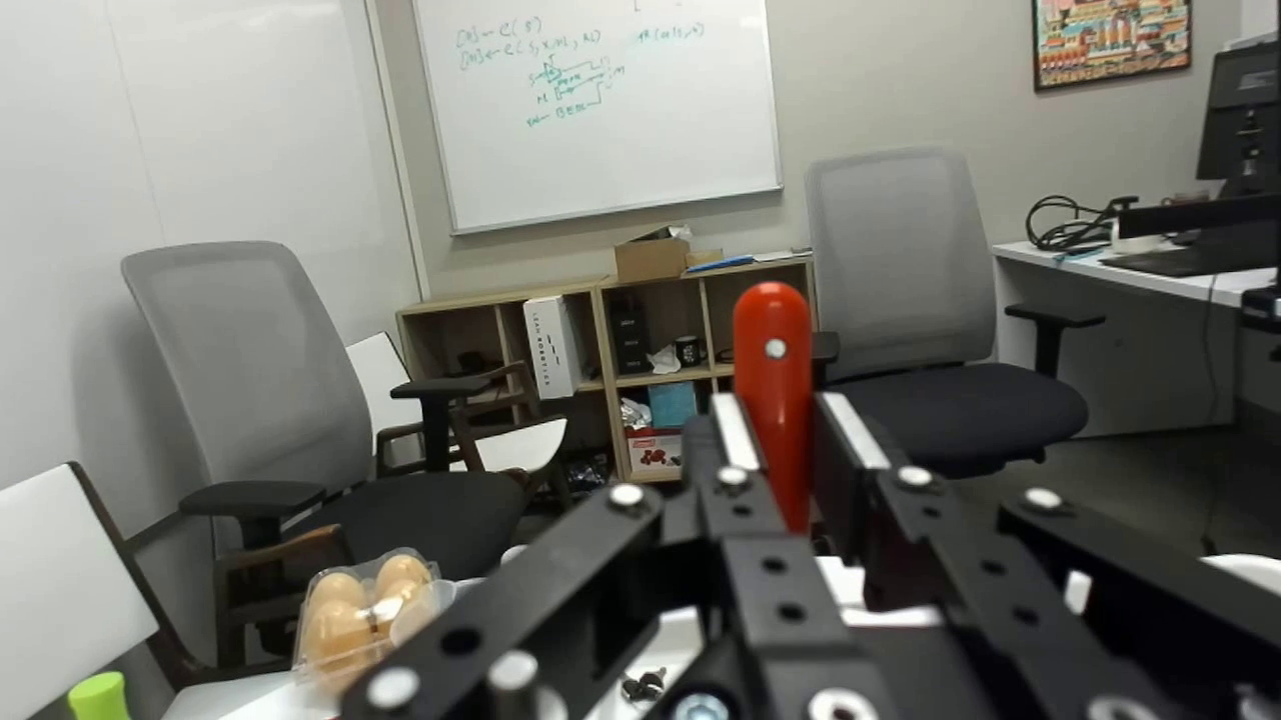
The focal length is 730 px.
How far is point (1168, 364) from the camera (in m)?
2.978
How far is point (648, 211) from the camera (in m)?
2.983
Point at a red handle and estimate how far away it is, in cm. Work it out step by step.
Position in the image: (772, 311)
Opposite edges: (747, 410), (811, 409)
Apparent span = sqrt((811 - 747)^2 + (410 - 409)^2) = 64 px
Actual span ≈ 1.4 cm
Depth = focal length * actual span / apparent span = 730 * 1.4 / 64 = 16.0 cm
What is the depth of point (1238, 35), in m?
2.568
